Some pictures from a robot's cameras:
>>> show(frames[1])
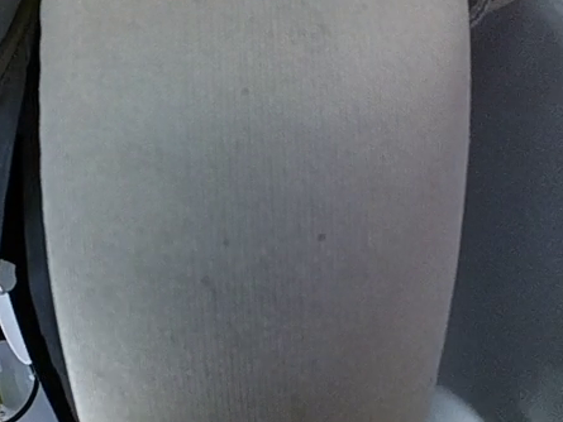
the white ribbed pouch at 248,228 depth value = 2.3 inches
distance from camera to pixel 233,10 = 2.2 inches
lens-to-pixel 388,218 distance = 2.5 inches
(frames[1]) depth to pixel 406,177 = 2.5 inches
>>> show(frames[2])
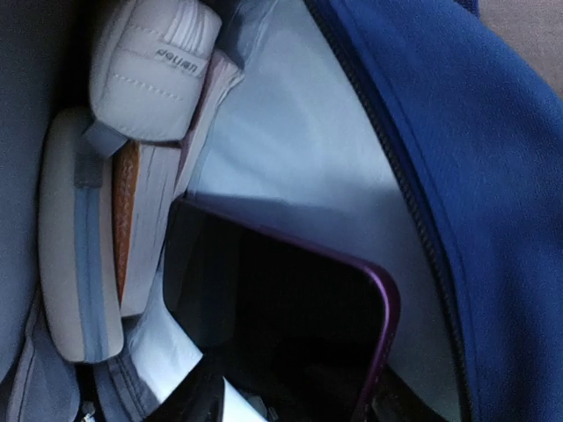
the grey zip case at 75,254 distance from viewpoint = 6.0 inches
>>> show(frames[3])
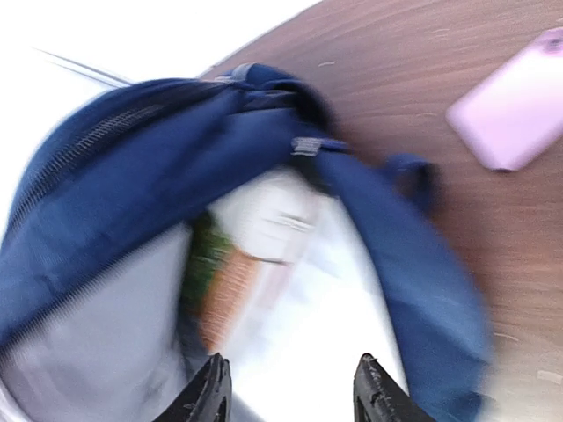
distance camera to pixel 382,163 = 10.3 inches
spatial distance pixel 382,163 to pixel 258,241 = 5.2 inches
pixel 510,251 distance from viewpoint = 6.8 inches
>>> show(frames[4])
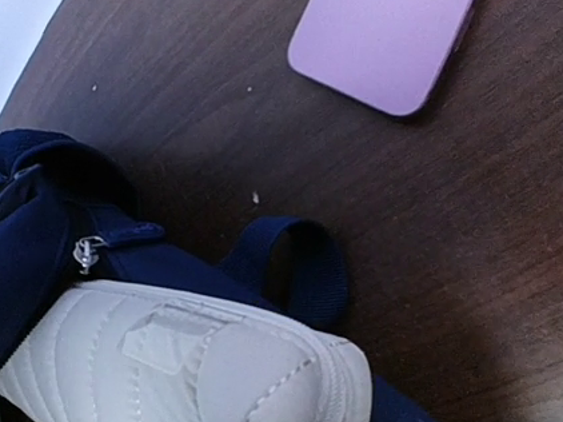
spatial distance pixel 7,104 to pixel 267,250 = 16.3 inches
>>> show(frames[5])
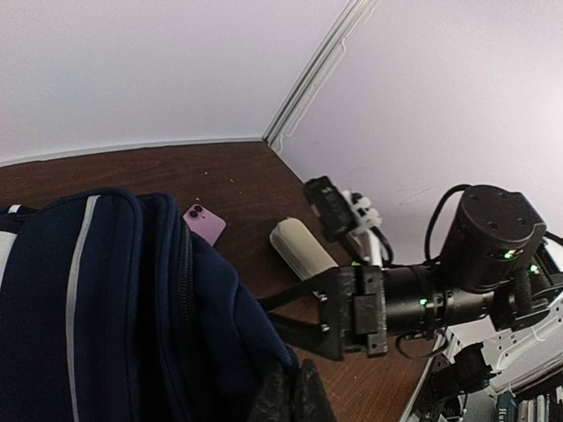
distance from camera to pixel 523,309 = 7.0 inches
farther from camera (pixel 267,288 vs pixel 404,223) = Pixel 404,223
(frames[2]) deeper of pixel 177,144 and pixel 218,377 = Pixel 177,144
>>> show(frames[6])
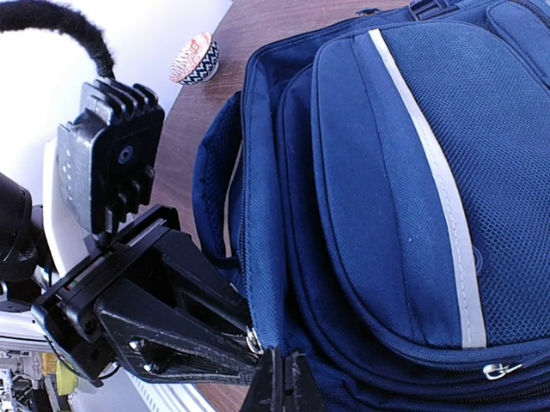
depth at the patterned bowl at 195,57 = 19.1 inches
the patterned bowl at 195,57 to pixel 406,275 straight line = 20.8 inches
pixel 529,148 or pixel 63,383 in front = Pixel 529,148
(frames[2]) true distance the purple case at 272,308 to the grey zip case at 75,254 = 5.3 inches
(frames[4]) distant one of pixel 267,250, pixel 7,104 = Pixel 7,104
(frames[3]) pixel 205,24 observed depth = 18.5 inches
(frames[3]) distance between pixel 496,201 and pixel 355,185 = 4.5 inches
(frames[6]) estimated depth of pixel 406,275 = 4.0 inches
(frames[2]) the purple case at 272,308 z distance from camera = 4.1 inches
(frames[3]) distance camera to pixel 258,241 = 9.1 inches
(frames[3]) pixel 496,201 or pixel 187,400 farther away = Pixel 496,201
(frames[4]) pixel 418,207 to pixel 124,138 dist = 7.7 inches
